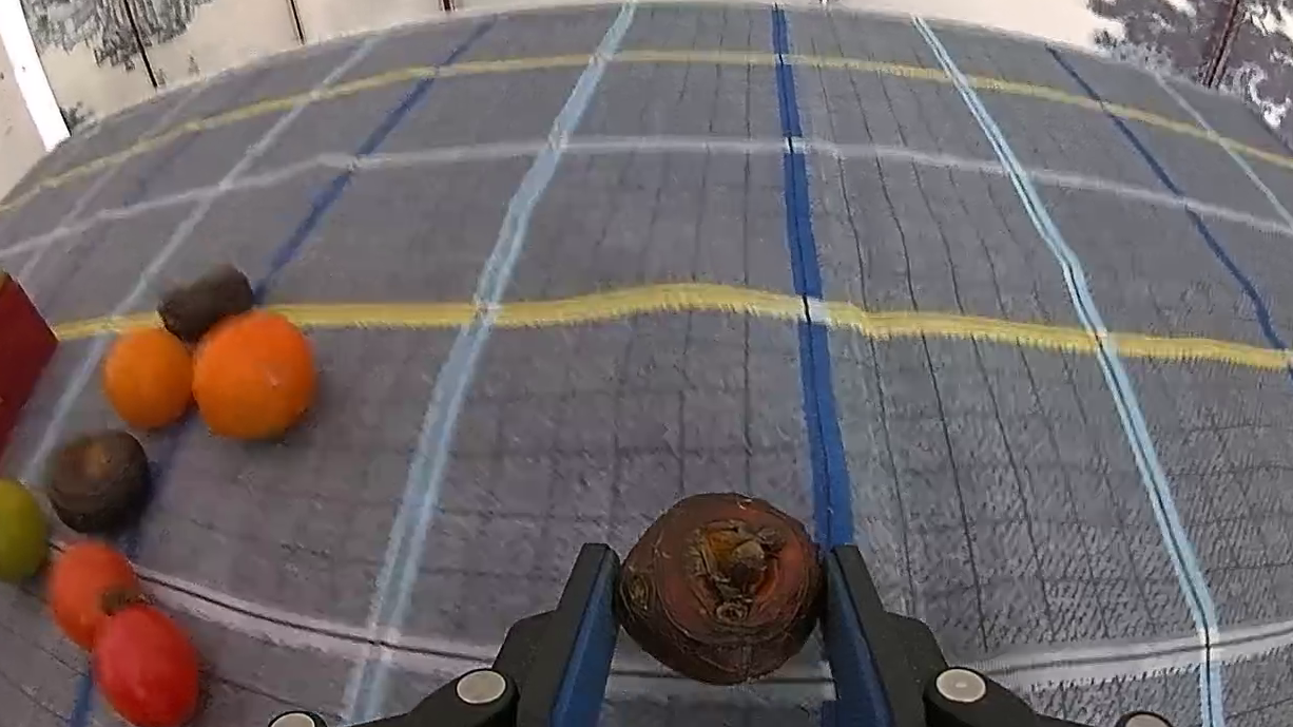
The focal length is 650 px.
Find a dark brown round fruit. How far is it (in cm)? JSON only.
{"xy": [721, 587], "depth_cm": 10.4}
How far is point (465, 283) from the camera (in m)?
0.206
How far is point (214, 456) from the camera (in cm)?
15.8
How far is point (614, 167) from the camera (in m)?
0.251
